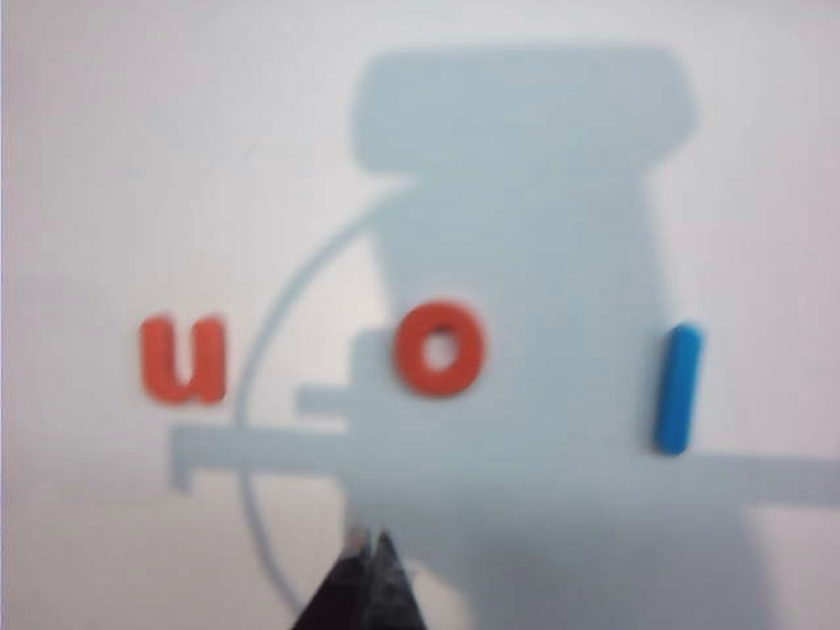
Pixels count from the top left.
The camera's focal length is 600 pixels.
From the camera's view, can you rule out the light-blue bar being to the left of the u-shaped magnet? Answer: yes
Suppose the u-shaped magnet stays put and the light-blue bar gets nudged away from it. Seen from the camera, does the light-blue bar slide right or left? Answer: right
